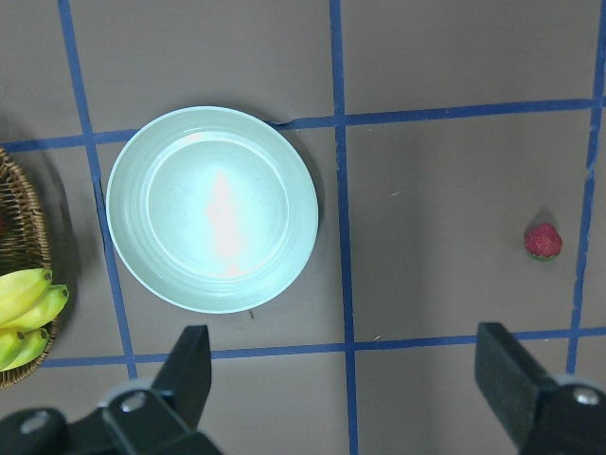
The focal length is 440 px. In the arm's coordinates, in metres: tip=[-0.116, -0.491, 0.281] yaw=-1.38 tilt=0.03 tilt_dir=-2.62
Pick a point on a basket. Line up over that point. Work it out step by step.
Basket: at (24, 244)
Spot straight below the gripper: (325, 199)
Offset right in the picture ≈ -0.298 m
Offset up in the picture ≈ -0.037 m
Picture right, in the arm's axes = (cos(yaw), sin(yaw)) = (cos(-1.38), sin(-1.38)) = (0.190, -0.982)
Picture up, in the arm's axes = (-sin(yaw), cos(yaw)) = (0.982, 0.190)
Move = offset right × picture right + offset up × picture up = -0.298 × (0.190, -0.982) + (-0.037) × (0.982, 0.190) = (-0.093, 0.286) m
Goal = tip + move = (-0.116, -0.491) + (-0.093, 0.286) = (-0.209, -0.205) m
Distance to move = √((-0.093)² + 0.286²) = 0.301 m
Already lined up (within 0.02 m)? 0.301 ≥ 0.02, so no
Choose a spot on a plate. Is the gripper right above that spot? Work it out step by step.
Plate: at (211, 201)
Spot straight below the gripper: (325, 199)
Offset right in the picture ≈ -0.110 m
Offset up in the picture ≈ 0.001 m
Picture right, in the arm's axes = (cos(yaw), sin(yaw)) = (cos(-1.38), sin(-1.38)) = (0.190, -0.982)
Picture up, in the arm's axes = (-sin(yaw), cos(yaw)) = (0.982, 0.190)
Move = offset right × picture right + offset up × picture up = -0.110 × (0.190, -0.982) + 0.001 × (0.982, 0.190) = (-0.020, 0.108) m
Goal = tip + move = (-0.116, -0.491) + (-0.020, 0.108) = (-0.136, -0.383) m
Distance to move = √((-0.020)² + 0.108²) = 0.110 m
Lined up (within 0.02 m)? 0.110 ≥ 0.02, so no
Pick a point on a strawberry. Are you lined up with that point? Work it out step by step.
Strawberry: at (543, 241)
Spot straight below the gripper: (325, 199)
Offset right in the picture ≈ 0.205 m
Offset up in the picture ≈ -0.041 m
Picture right, in the arm's axes = (cos(yaw), sin(yaw)) = (cos(-1.38), sin(-1.38)) = (0.190, -0.982)
Picture up, in the arm's axes = (-sin(yaw), cos(yaw)) = (0.982, 0.190)
Move = offset right × picture right + offset up × picture up = 0.205 × (0.190, -0.982) + (-0.041) × (0.982, 0.190) = (-0.001, -0.209) m
Goal = tip + move = (-0.116, -0.491) + (-0.001, -0.209) = (-0.117, -0.700) m
Distance to move = √((-0.001)² + (-0.209)²) = 0.209 m
Lined up (within 0.02 m)? 0.209 ≥ 0.02, so no
